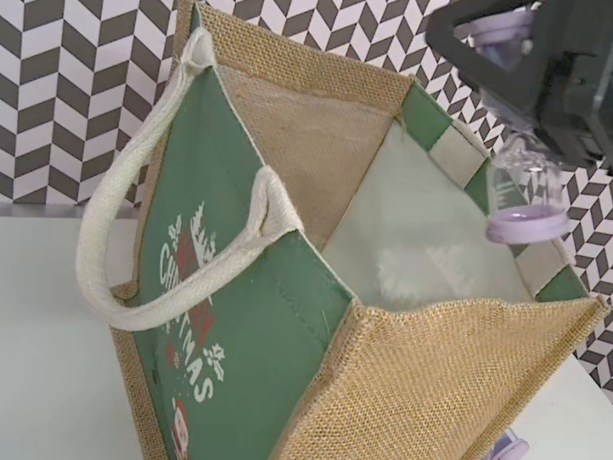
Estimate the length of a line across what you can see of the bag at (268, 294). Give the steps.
Actual span ≈ 30.2 cm
Endpoints: (141, 441), (436, 103)
Apparent span = √((436 − 141)² + (441 − 103)²) = 449 px
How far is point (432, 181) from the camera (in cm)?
42.3
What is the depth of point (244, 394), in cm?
27.0
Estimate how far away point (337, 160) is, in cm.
43.5
